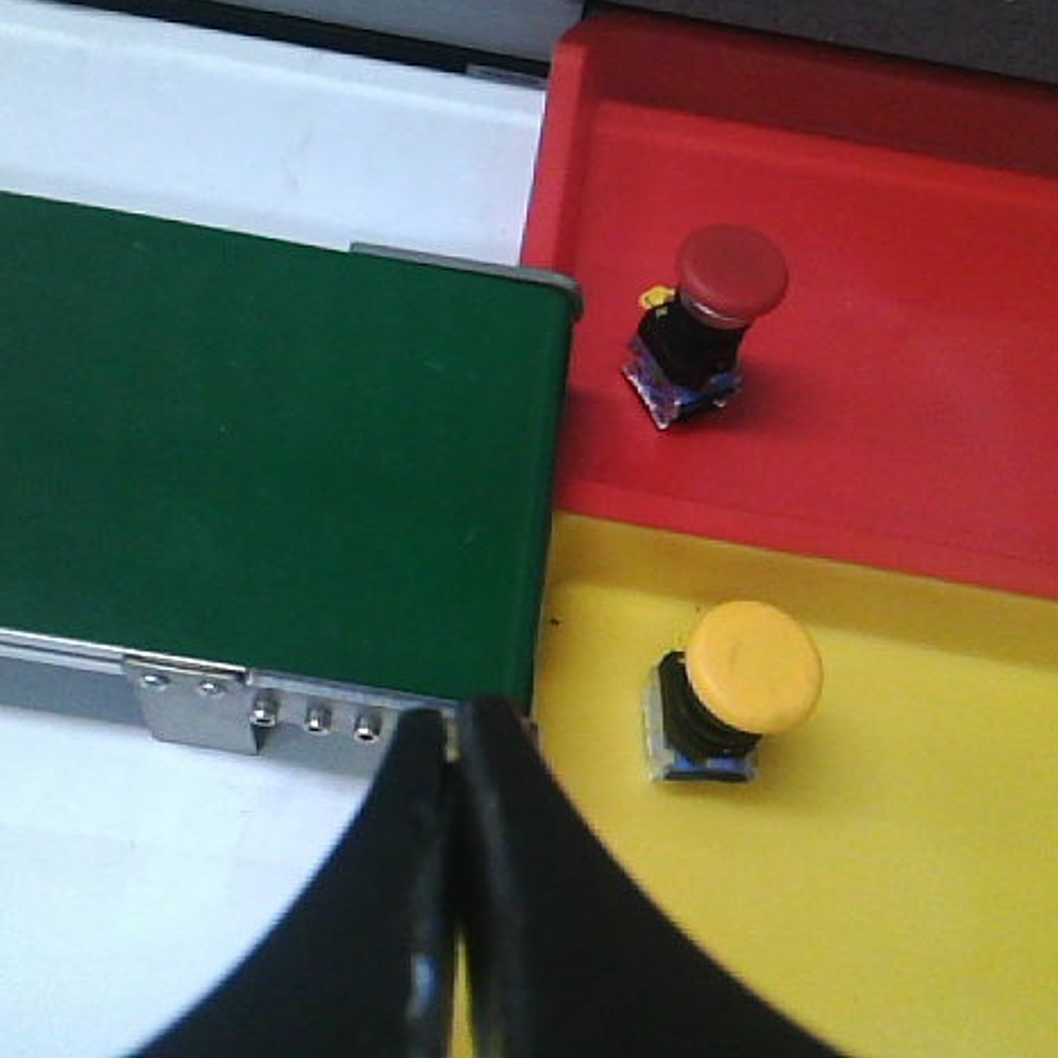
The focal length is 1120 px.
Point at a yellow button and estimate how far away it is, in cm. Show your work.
Location: (748, 666)
Endpoints: (689, 668), (820, 668)
Apparent span = 820 - 689 = 131 px
Actual span ≈ 3.6 cm
Distance = focal length * actual span / apparent span = 1120 * 3.6 / 131 = 30.8 cm
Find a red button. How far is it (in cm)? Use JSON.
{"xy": [725, 278], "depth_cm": 37.0}
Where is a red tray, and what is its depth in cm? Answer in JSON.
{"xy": [1000, 423], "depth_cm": 44.4}
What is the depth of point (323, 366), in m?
0.351
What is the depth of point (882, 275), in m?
0.479
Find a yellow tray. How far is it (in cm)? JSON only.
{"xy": [1000, 877], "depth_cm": 35.7}
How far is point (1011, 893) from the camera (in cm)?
35.4
